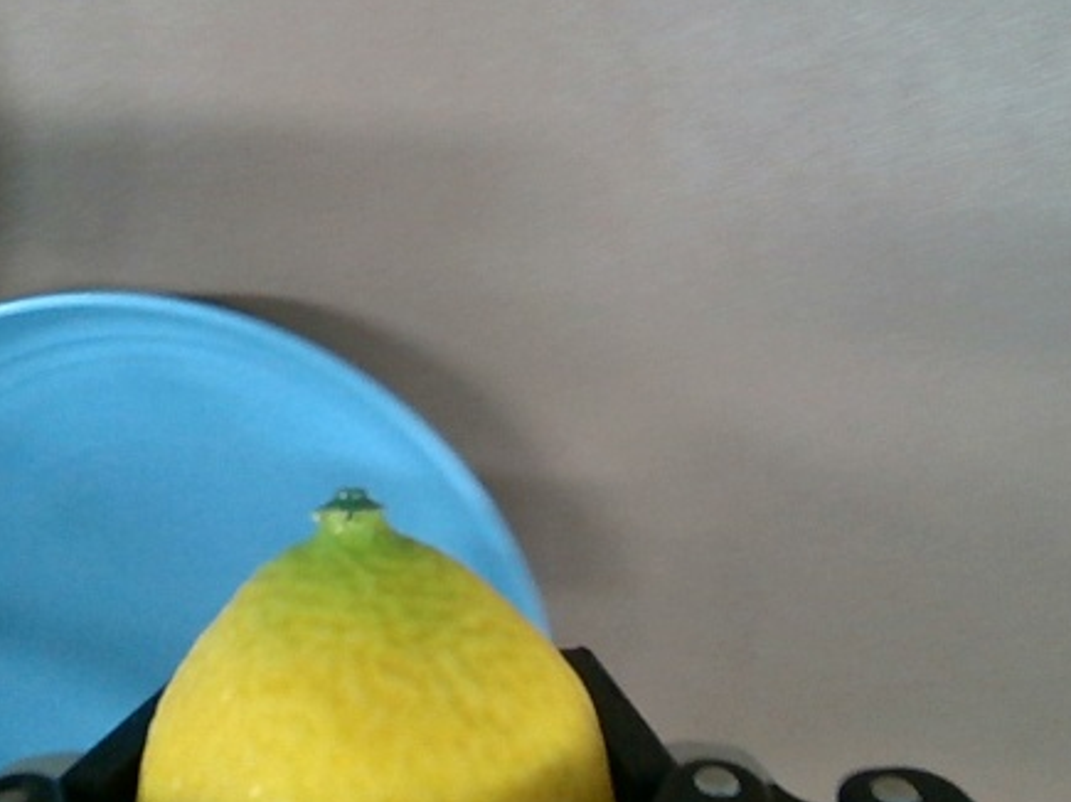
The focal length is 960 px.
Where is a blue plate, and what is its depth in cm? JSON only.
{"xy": [1, 532], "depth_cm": 24.3}
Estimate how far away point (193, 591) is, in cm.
24.3
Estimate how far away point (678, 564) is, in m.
0.239
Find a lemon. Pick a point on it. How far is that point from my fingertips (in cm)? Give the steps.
Where the fingertips would meet: at (395, 675), depth: about 16.4 cm
Lemon: at (373, 741), depth: about 9.6 cm
Ahead = object depth - fingertip depth = 9.6 - 16.4 = -6.8 cm
Right of the fingertips: about 0.2 cm
Down from the fingertips: about -1.8 cm
Total distance = sqrt(ahead^2 + right^2 + down^2) = sqrt((-6.8)^2 + 0.2^2 + (-1.8)^2) = 7.0 cm
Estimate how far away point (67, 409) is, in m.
0.233
